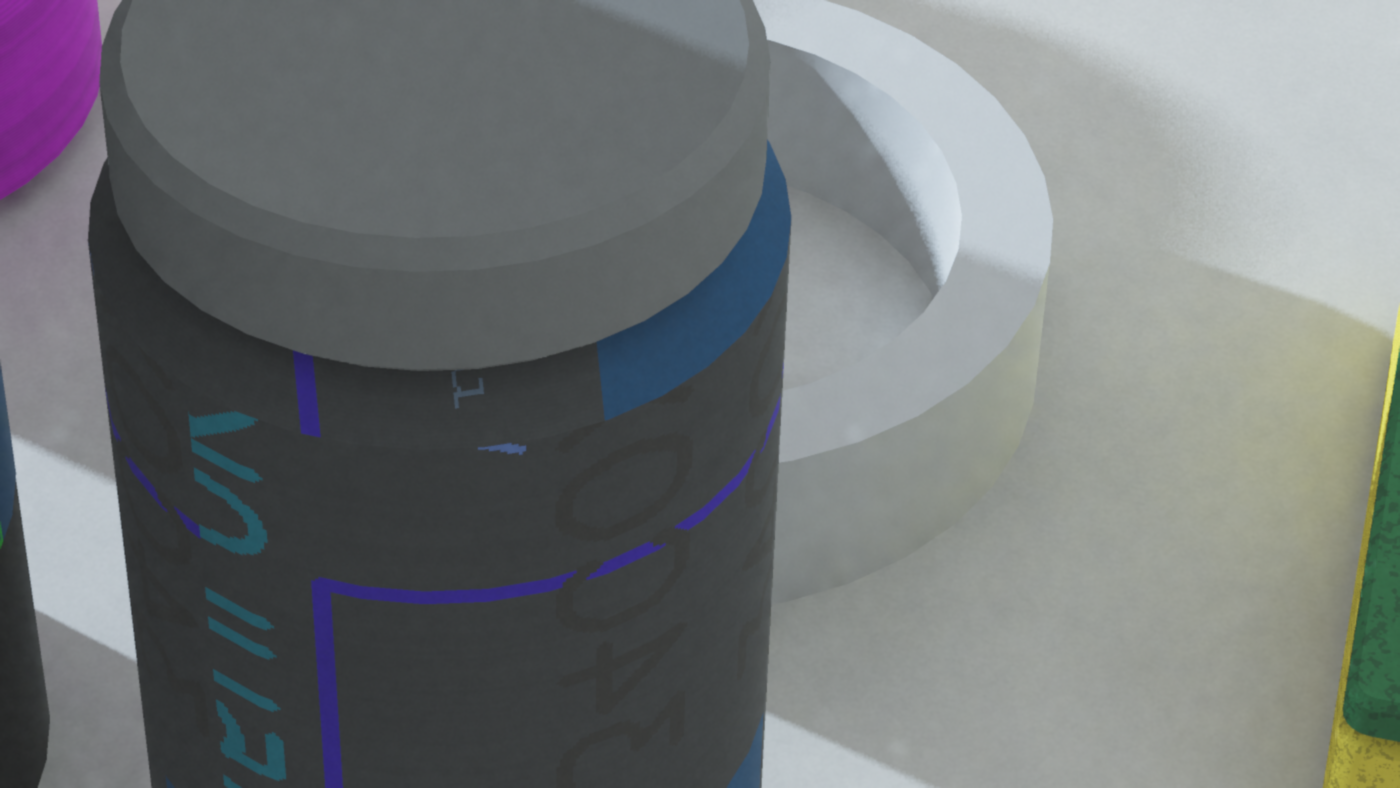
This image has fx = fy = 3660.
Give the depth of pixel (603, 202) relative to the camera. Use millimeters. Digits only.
310
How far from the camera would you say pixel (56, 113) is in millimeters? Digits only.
500
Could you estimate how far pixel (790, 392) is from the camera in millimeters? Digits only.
442
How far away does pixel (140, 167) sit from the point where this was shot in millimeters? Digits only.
315
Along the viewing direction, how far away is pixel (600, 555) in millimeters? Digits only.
330
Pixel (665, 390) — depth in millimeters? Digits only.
322
